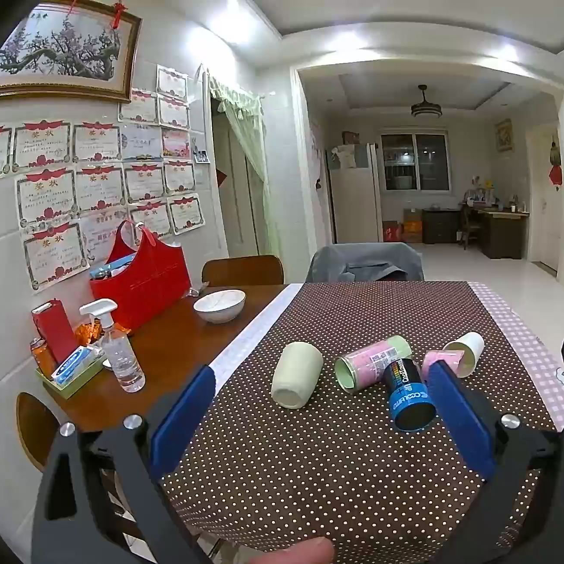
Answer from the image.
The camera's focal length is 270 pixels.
Determine the length of the pink-and-green cup located at [372, 362].
A: 34.7 centimeters B: 9.2 centimeters C: 22.3 centimeters D: 14.4 centimeters
Answer:
D
Give me the width of the pale green cup located at [297, 374], please.
A: 7.3 centimeters B: 22.1 centimeters C: 12.7 centimeters D: 38.4 centimeters
Answer:
A
Now find how far the black-and-blue cup located at [409, 401] is from the pink-and-green cup located at [372, 362].
A: 18.1 centimeters B: 10.9 centimeters
Answer:
B
Find the distance between the brown dotted tablecloth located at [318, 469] and the pale green cup located at [297, 374].
A: 7.6 centimeters B: 15.7 centimeters
Answer:
B
Which sits in front relative to the camera, the black-and-blue cup located at [409, 401] or the pale green cup located at [297, 374]?
A: the black-and-blue cup B: the pale green cup
Answer:
A
From where the camera stands, is the brown dotted tablecloth or the pink-and-green cup located at [372, 362] closer?
A: the brown dotted tablecloth B: the pink-and-green cup
Answer:
A
